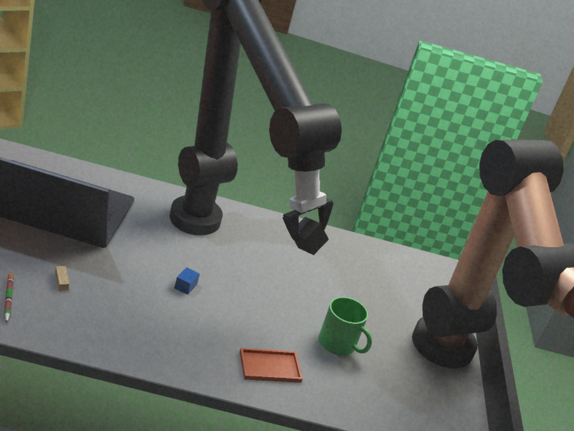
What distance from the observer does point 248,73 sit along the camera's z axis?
14.849ft

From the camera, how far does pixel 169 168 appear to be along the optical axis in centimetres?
359.9

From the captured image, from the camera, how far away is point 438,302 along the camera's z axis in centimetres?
184.8

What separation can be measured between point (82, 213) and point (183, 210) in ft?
0.920

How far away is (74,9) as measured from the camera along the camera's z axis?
4.639 m

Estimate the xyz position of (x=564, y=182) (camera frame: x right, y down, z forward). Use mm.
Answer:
(1052, -124, 3352)

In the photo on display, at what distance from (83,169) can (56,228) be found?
0.930 feet

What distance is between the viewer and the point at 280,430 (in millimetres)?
2580

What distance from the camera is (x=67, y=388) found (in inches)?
98.86

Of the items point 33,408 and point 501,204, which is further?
point 33,408

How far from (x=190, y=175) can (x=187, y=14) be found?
3186mm

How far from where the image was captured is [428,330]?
6.283 ft

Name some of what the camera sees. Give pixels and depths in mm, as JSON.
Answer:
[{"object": "laptop", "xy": [60, 203], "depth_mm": 1835}, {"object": "block", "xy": [186, 281], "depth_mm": 1854}]

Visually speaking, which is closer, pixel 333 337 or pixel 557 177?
pixel 557 177

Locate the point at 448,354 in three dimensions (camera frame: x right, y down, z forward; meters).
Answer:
(0.340, 0.293, 1.863)

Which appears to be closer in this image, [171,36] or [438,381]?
[438,381]

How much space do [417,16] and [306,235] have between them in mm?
3471

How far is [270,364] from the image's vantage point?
175.1 centimetres
